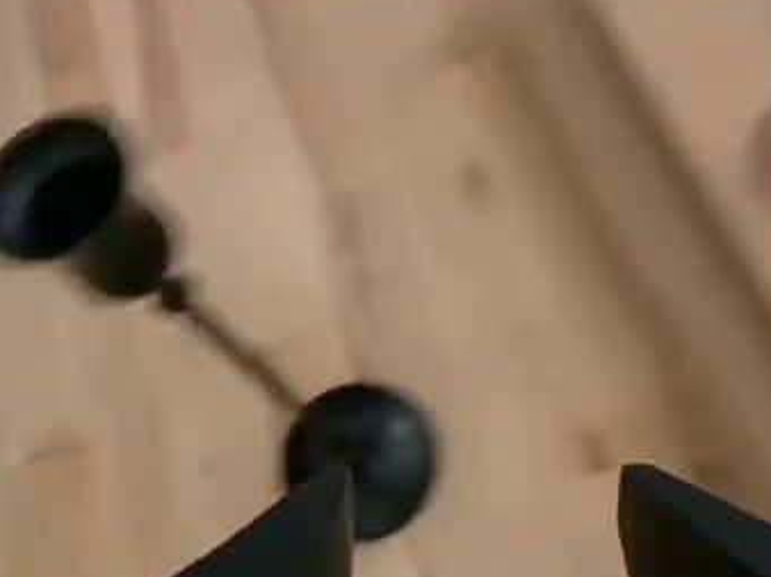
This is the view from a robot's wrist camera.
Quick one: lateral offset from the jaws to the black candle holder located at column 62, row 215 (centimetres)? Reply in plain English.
The left-right offset of the black candle holder located at column 62, row 215 with respect to the end effector is 8.0 centimetres left.
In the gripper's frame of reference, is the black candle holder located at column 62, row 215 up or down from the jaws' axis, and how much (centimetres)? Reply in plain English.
The up/down offset of the black candle holder located at column 62, row 215 from the tool axis, in the tool frame, is 3.6 centimetres up.
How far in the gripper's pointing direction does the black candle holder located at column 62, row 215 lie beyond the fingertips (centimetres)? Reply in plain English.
The approach depth from the fingertips to the black candle holder located at column 62, row 215 is about 4.6 centimetres.
